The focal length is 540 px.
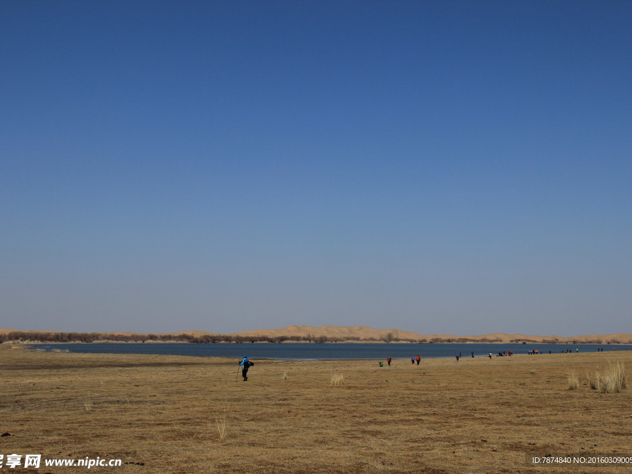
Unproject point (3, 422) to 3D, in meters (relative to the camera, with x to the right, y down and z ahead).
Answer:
(-8.80, 5.22, 15.56)

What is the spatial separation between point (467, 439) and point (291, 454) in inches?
159

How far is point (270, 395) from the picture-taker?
2241 centimetres

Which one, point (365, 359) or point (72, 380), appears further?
point (365, 359)

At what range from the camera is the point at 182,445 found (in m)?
11.8

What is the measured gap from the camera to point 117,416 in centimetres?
1647

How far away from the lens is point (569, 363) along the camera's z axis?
43653mm

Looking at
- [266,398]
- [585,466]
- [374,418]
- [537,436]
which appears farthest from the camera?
[266,398]

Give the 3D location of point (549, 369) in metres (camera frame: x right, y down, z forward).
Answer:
(15.29, 8.71, 35.29)

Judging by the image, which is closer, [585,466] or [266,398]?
[585,466]

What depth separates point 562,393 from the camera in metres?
20.5

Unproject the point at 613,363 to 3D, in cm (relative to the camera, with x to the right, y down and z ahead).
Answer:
(2116, 900, 3814)

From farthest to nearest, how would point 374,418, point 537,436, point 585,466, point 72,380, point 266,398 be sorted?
point 72,380 > point 266,398 > point 374,418 > point 537,436 > point 585,466

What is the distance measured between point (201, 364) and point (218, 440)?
47.3 meters

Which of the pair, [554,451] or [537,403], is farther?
[537,403]

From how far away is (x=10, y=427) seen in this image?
14432 mm

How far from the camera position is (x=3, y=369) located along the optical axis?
4439cm

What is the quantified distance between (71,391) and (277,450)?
56.9 feet

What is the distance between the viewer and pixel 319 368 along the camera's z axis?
48.6m

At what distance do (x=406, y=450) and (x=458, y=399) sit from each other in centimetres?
933

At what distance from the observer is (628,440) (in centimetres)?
1129

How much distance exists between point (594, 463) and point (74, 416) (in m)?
14.1

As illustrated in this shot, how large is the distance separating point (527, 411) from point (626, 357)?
44.6m
